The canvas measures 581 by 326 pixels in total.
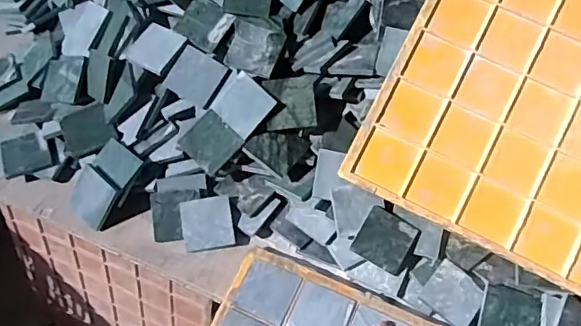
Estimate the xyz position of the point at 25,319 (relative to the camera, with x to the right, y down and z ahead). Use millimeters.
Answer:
(-483, 285, 976)

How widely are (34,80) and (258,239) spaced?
32.4 cm

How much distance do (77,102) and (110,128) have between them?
5.6 cm

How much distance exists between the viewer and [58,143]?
0.58 meters

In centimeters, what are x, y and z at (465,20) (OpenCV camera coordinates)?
(17.0, -13.9, 52.6)

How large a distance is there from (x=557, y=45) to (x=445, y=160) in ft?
0.50

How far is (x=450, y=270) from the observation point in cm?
51.1

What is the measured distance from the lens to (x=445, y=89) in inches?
20.48

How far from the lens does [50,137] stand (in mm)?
583

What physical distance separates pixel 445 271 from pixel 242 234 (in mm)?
201

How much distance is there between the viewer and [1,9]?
69.5 centimetres

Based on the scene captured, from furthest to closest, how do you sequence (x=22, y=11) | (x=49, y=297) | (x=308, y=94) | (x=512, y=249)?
(x=49, y=297)
(x=22, y=11)
(x=308, y=94)
(x=512, y=249)

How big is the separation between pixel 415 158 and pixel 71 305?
2.259ft

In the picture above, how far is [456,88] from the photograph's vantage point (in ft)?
1.71

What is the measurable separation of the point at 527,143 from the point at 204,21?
346mm

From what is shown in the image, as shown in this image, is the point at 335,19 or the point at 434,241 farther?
the point at 335,19

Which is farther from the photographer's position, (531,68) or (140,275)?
(140,275)

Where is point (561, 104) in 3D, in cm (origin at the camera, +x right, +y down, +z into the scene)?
(25.3, -5.5, 50.6)

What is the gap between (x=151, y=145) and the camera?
0.57 metres

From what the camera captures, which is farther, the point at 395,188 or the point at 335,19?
the point at 335,19

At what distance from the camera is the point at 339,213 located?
0.53 meters

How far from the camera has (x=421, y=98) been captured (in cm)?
52.1

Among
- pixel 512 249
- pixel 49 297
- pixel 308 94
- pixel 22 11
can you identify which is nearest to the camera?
pixel 512 249
